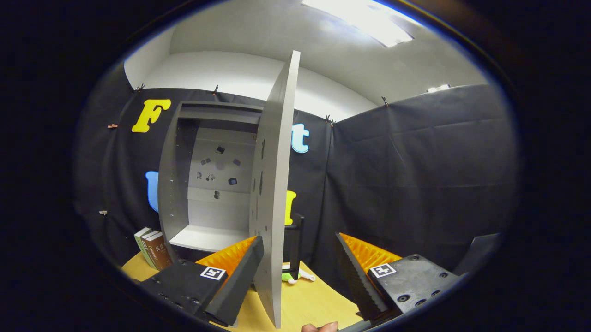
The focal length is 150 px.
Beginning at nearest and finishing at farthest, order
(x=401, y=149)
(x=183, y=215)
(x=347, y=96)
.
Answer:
1. (x=183, y=215)
2. (x=401, y=149)
3. (x=347, y=96)

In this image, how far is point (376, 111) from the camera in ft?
2.791

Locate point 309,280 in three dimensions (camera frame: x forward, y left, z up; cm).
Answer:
(50.0, -4.2, -54.6)

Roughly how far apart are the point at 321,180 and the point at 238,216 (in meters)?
0.706

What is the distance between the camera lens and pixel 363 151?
0.926m

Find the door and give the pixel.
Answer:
(276,184)

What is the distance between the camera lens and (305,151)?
3.750 feet

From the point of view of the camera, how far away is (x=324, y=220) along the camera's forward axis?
1.109m

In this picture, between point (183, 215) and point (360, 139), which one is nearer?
point (183, 215)

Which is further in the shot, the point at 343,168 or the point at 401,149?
the point at 343,168

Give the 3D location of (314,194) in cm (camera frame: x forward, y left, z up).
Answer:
(114.9, -11.3, -19.8)

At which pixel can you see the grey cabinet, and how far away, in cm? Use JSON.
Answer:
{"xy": [207, 184], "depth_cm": 66.7}

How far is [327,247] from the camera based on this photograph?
39.76 inches

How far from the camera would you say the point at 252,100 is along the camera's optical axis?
97.7cm

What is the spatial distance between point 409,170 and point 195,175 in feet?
3.554

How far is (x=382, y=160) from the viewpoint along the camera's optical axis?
0.780 meters

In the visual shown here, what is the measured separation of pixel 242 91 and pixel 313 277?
146.6 centimetres

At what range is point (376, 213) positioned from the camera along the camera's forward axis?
0.752 meters

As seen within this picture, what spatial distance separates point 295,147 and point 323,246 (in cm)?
90.0
